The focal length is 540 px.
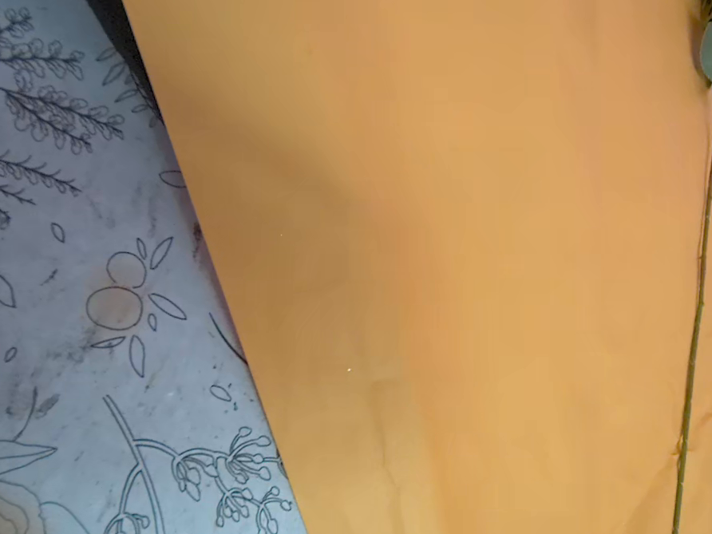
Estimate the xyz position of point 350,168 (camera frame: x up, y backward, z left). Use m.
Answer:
(0.032, -0.195, 0.001)

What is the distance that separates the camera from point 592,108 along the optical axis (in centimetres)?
28.8

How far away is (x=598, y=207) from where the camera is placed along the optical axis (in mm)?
278

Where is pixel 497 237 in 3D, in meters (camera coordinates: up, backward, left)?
(0.012, -0.232, -0.064)

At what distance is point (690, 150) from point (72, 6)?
0.365 meters

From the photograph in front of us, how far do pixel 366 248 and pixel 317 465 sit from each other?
0.232ft

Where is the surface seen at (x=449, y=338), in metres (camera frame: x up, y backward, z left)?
(-0.027, -0.211, -0.038)

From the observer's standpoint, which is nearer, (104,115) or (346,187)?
(104,115)

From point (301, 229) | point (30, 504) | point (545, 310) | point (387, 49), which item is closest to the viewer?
point (30, 504)

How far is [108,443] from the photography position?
0.492ft

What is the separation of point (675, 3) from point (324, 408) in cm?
38.0

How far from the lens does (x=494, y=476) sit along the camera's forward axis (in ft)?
0.698

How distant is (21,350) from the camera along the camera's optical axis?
0.144 metres

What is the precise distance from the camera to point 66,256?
151 millimetres

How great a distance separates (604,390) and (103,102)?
0.802 feet

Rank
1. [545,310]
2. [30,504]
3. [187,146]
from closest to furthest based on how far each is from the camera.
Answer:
[30,504]
[187,146]
[545,310]

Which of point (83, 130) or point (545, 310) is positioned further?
point (545, 310)

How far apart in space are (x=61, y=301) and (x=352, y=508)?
0.101 meters

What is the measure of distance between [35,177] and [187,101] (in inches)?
1.60

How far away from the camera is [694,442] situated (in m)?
0.307

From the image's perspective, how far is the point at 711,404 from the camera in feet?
1.073

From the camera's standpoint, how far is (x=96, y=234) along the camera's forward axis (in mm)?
156

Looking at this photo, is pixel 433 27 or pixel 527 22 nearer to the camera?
pixel 433 27
